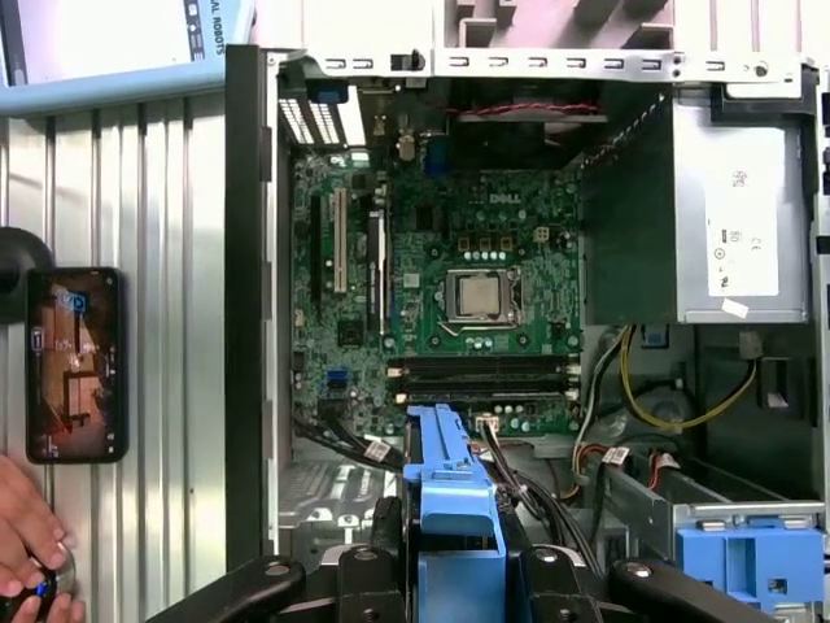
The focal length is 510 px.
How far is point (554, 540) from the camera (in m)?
0.355
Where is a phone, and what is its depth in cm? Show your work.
Pixel: (75, 327)
Edges: (77, 269), (77, 462)
Apparent span = 462 - 269 = 193 px
True span: about 16.3 cm
Depth = focal length * true span / apparent span = 510 * 16.3 / 193 = 43.1 cm
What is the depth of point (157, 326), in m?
0.444
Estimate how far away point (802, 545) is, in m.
0.286
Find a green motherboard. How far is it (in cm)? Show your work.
Pixel: (476, 247)
Edges: (294, 293), (579, 296)
Apparent span = sqrt((579 - 294)^2 + (296 - 293)^2) = 285 px
True span: about 24.3 cm
Depth = focal length * true span / apparent span = 510 * 24.3 / 285 = 43.5 cm
